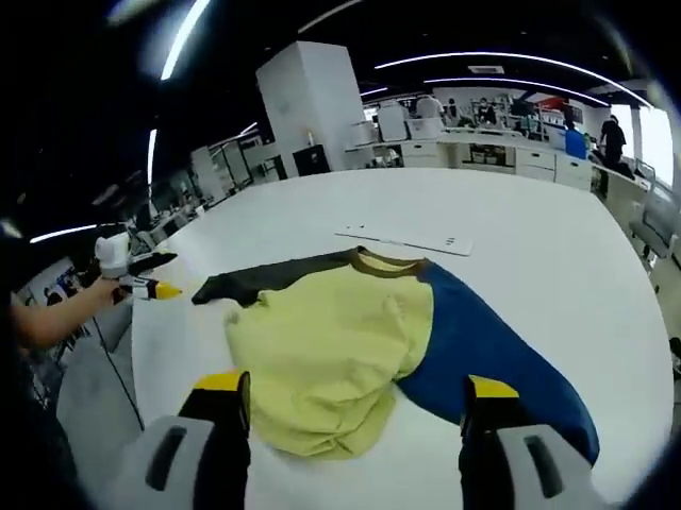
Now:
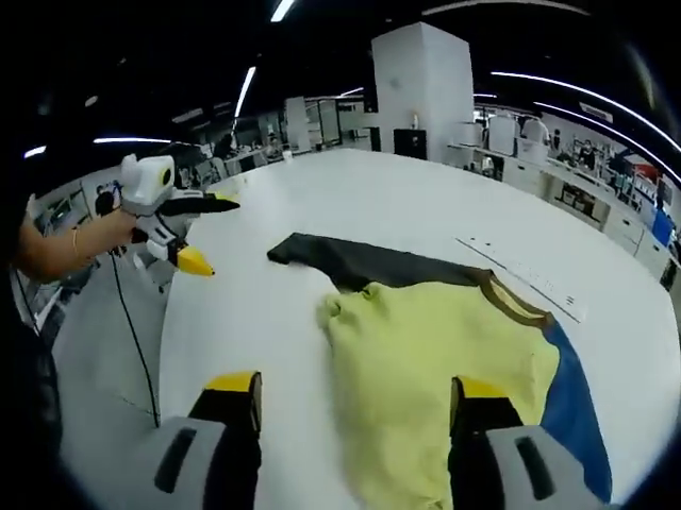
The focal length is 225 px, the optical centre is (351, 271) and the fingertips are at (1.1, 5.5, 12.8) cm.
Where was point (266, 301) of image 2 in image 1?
[195, 334]
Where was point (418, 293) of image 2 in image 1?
[298, 287]
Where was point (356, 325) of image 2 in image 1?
[250, 328]
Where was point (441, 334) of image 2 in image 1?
[316, 310]
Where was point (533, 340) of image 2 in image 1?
[403, 286]
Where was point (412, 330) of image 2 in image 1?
[293, 316]
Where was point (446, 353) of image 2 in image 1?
[321, 323]
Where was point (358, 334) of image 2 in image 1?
[251, 334]
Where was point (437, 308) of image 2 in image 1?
[314, 293]
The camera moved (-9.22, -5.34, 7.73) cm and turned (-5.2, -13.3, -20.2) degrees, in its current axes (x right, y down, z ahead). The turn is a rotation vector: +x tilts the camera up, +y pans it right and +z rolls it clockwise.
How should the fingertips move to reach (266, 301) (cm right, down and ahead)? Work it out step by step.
In image 1: (195, 334)
Lens distortion: large, but it has little effect on this depth
Corrected for the turn = (195, 334) rotated by (5.2, 13.3, 20.2) degrees = (256, 265)
Parallax in y = 265 − 301 = -36 px
Pixels from centre = 265 − 271 = -6 px
Depth = (focal length × move down − pixels from centre × move ahead) / parallax = (225 × (-5.34) − (-6) × 7.73) / (-36) = (-1201.5 − (-46.38)) / (-36) = -1155.12 / (-36) = 32.1 cm
Right of the camera ≈ -12.9 cm
Down from the camera ≈ 4.4 cm
From the fingertips = (right, down, depth) − fingertips = (-12.9, 4.4, 32.1) − (1.1, 5.5, 12.8) = (-14.0, -1.1, 19.3) cm
If I closed now, would that point be between the fingertips? no
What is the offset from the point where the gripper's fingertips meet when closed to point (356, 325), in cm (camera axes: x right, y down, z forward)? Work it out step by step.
In image 1: (250, 328)
Lens distortion: too large to triangulate
Depth ≈ 23.5 cm
Right of the camera = (x − centre x) × depth / focal length = (356 − 351) × 23.5 / 225 = 0.5 cm
Down from the camera = (y − centre y) × depth / focal length = (325 − 271) × 23.5 / 225 = 5.6 cm
From the fingertips = (right, down, depth) − fingertips = (0.5, 5.6, 23.5) − (1.1, 5.5, 12.8) = (-0.6, 0.1, 10.7) cm
If I closed now, would that point be between the fingertips? no
